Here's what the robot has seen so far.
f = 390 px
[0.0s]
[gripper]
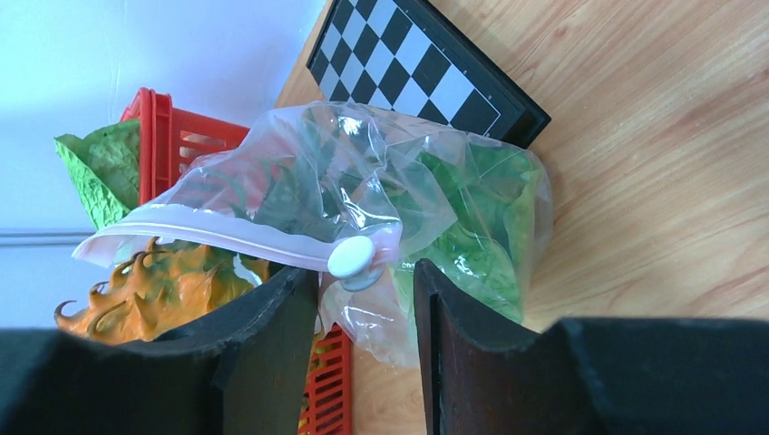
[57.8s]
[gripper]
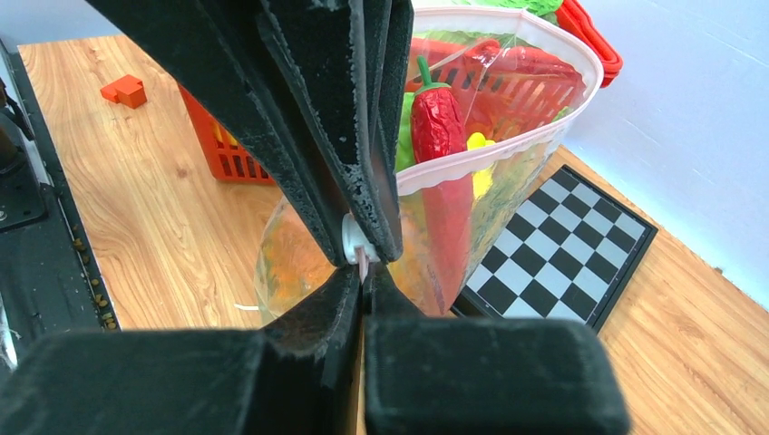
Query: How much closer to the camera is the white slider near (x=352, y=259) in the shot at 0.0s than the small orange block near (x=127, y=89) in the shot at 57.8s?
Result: 409 millimeters
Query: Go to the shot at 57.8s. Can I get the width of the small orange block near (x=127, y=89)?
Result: 50 millimeters
